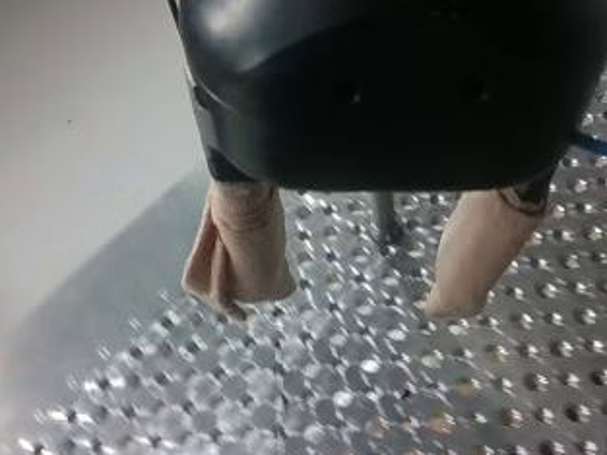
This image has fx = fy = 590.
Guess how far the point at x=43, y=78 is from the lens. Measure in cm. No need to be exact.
141 cm.
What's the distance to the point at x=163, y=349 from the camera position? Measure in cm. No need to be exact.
Maybe 29 cm.
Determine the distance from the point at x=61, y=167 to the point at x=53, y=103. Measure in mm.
Around 190 mm, point to point.
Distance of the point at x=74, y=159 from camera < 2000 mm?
yes
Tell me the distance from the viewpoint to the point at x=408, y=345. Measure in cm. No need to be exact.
It's 27 cm away.
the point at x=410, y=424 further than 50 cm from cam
no
